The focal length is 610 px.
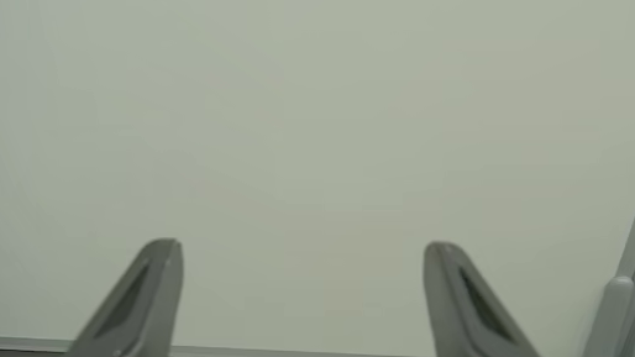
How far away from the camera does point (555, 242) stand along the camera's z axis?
85.9cm

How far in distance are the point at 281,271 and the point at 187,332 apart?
0.537ft

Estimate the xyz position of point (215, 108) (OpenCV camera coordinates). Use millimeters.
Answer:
(-123, -85, 740)

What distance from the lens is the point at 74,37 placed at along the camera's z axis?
0.695 meters

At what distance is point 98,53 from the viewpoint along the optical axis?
70.4 cm

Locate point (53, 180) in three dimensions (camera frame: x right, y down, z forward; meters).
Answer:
(-0.330, 0.003, 0.744)

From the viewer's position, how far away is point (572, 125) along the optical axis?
2.644ft

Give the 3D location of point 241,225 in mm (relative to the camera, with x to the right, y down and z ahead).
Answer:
(-99, 62, 793)

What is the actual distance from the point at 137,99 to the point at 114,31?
0.081 meters

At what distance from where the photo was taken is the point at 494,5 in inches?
29.34

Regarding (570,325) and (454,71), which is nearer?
(454,71)

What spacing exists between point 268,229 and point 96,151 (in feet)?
0.781

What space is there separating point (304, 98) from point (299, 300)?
0.283m

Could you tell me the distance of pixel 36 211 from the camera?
754 millimetres

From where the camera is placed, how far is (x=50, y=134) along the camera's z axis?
0.725 meters

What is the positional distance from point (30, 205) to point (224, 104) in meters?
0.280

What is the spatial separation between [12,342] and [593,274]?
83.1 cm

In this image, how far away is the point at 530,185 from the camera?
826 millimetres

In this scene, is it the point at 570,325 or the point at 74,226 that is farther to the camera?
the point at 570,325

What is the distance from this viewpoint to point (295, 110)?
754mm
